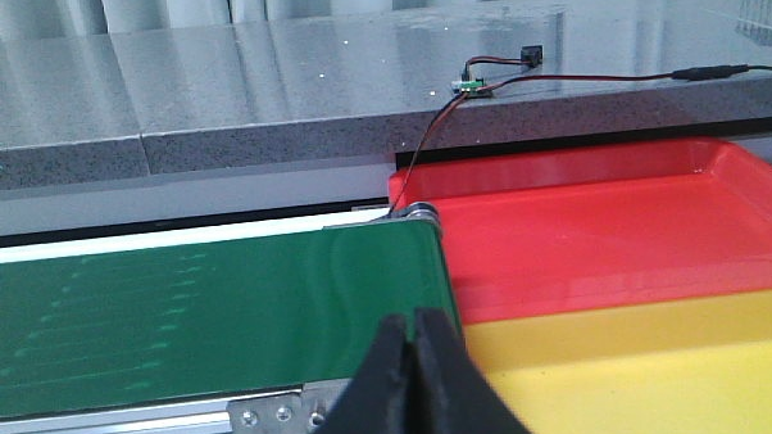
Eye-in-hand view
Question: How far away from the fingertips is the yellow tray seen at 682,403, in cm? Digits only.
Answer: 28.7

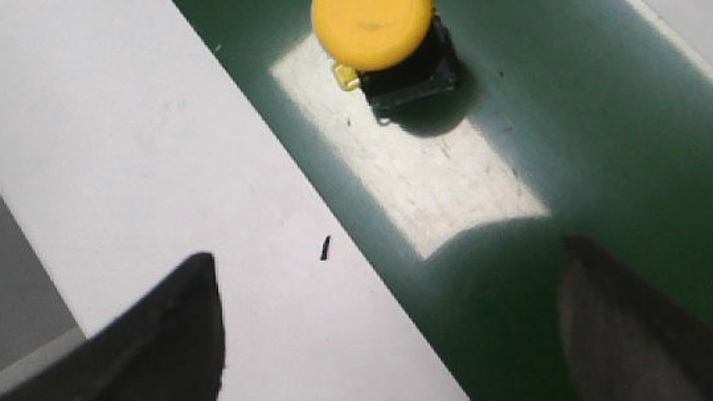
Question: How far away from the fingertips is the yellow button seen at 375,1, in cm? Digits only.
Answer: 10.3

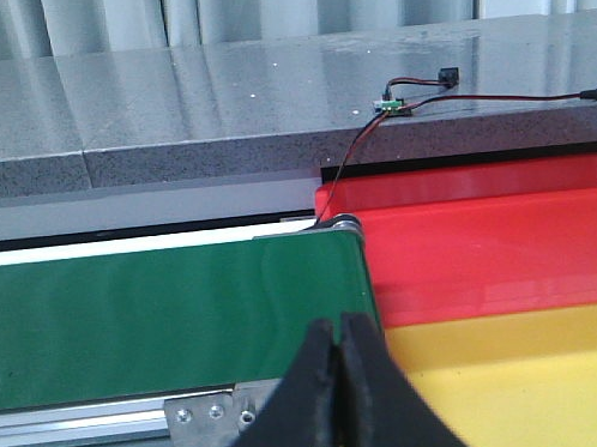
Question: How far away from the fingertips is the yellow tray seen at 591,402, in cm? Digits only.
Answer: 28.7

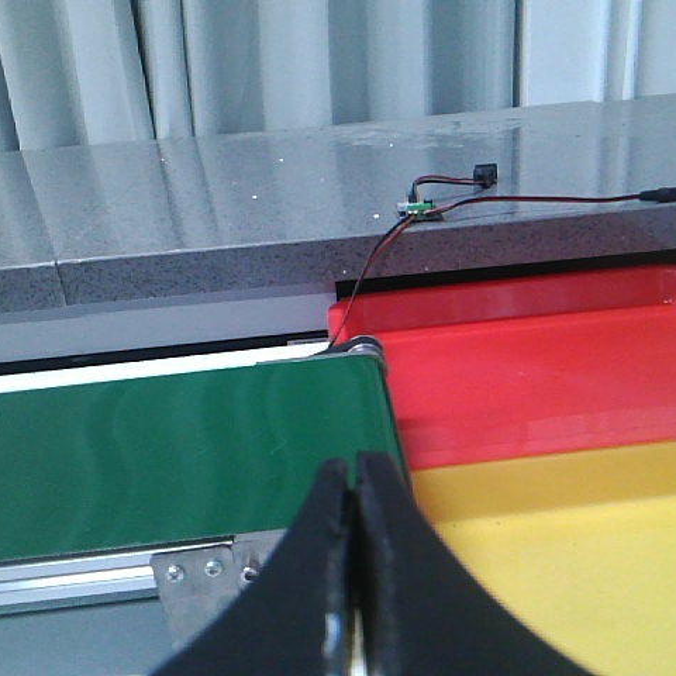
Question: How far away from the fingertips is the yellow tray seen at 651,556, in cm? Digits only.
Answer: 28.7

